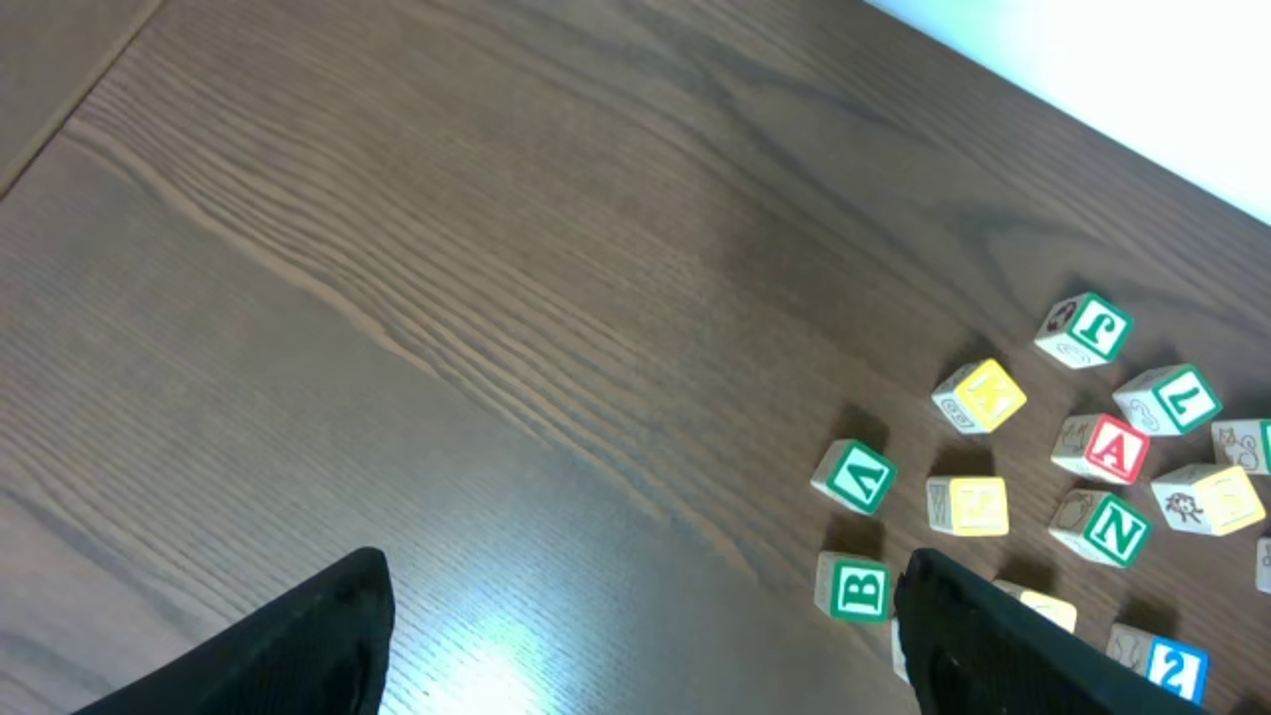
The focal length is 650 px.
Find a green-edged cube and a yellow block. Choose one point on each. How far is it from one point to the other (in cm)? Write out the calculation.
Green-edged cube: pixel (854, 475), depth ≈ 34.5 cm
Yellow block: pixel (989, 396), depth ≈ 35.1 cm
Difference across the image ≈ 8.7 cm
Depth difference = 35.1 - 34.5 = 0.6 cm
Total distance = √(difference across the image² + depth difference²) = √(8.7² + 0.6²) = 8.7 cm
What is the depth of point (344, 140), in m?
0.405
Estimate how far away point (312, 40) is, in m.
0.415
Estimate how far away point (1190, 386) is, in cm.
35.2
